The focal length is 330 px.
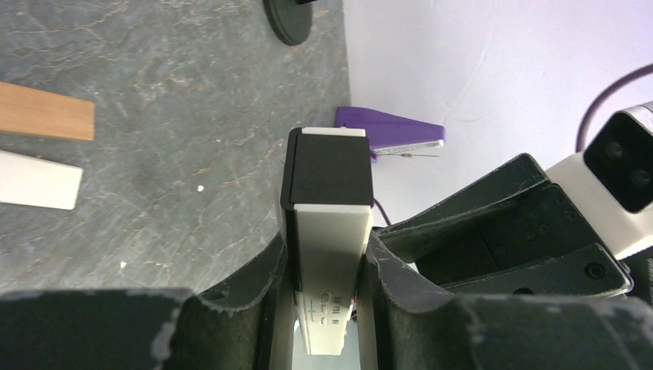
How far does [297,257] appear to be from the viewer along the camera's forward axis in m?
0.098

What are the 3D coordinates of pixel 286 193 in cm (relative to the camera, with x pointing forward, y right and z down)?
(8.1, -1.1, 0.2)

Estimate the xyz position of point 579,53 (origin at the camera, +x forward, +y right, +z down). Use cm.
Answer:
(59.6, 45.0, -23.9)

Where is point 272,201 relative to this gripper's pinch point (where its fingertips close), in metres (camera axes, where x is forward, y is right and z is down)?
(0.302, -0.077, 0.003)

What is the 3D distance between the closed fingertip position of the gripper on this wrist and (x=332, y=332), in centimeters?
5.0

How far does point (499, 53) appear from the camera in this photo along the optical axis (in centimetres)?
64.1

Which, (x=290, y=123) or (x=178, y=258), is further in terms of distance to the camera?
(x=290, y=123)

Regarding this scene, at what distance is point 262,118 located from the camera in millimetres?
421

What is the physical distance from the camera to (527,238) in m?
0.185

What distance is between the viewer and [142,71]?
26.4 cm

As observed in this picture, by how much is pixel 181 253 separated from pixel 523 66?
0.673 metres

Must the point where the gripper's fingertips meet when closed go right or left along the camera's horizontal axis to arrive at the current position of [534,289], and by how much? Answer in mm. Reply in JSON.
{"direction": "right", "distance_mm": 99}

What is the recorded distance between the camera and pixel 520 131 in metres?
0.678

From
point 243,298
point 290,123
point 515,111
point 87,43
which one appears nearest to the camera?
point 243,298

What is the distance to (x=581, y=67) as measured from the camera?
602mm

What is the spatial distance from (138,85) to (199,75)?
0.231 feet

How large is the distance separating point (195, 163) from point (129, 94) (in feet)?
0.279

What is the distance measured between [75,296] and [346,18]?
77.1 cm

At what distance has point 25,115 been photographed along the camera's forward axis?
0.176 m

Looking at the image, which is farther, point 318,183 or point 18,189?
point 18,189

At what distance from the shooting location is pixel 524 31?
61.5 cm

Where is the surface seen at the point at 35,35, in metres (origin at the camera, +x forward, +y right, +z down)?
(0.198, -0.179, -0.090)

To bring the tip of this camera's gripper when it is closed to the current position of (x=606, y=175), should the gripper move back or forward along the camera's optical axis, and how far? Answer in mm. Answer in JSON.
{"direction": "forward", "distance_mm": 23}

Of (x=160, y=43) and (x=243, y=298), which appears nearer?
(x=243, y=298)

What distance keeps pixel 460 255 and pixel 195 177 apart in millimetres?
247

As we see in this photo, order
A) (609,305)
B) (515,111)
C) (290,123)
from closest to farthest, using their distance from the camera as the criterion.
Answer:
(609,305), (290,123), (515,111)

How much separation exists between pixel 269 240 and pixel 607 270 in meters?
0.366
